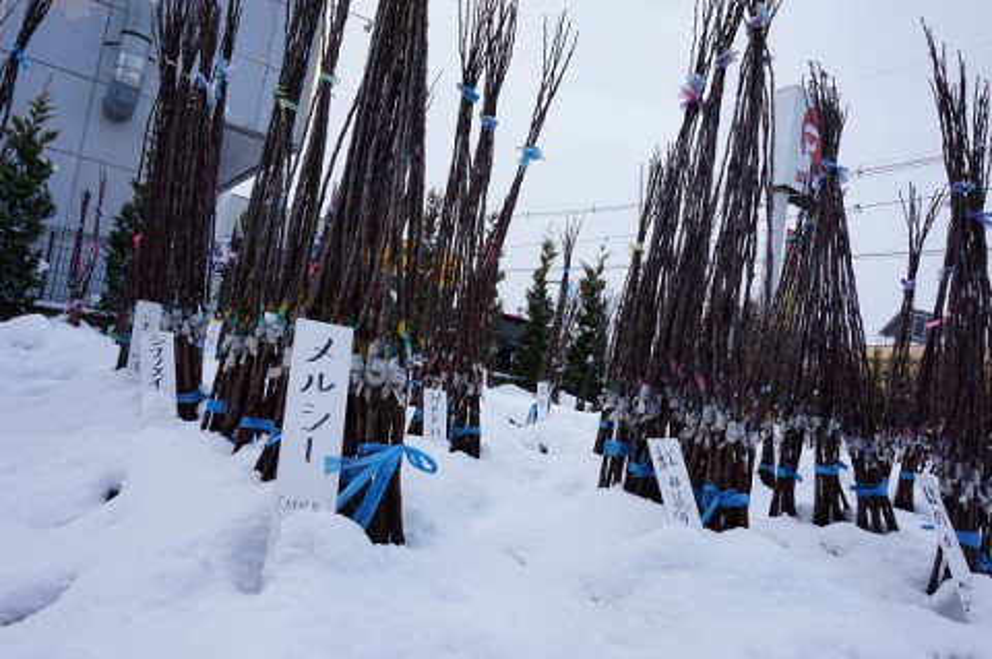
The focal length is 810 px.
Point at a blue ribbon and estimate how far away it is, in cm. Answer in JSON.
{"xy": [375, 474], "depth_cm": 151.1}
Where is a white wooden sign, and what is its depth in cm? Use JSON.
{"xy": [313, 416], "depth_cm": 145.9}
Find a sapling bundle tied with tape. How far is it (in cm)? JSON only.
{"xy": [823, 350], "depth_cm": 238.5}
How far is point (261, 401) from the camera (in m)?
1.93
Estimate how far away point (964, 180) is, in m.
2.15
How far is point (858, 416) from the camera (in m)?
2.40
